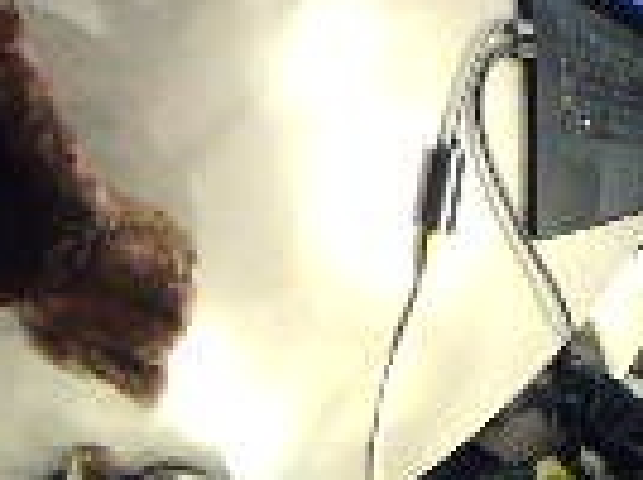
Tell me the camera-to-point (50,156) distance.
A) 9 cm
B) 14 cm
A) 9 cm

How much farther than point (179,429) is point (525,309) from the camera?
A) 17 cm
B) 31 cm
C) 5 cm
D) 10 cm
D) 10 cm

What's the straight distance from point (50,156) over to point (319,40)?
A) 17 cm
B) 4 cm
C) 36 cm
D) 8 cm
A) 17 cm

